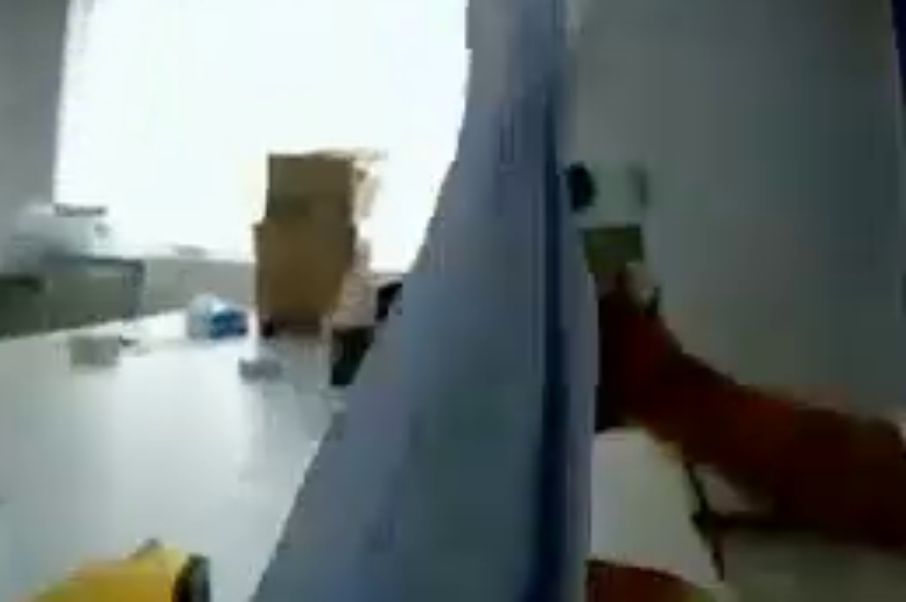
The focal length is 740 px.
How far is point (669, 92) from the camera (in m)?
2.39
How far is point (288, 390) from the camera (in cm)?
110.8
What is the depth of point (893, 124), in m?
2.14
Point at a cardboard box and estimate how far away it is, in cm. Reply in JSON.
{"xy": [302, 260], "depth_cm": 179.0}
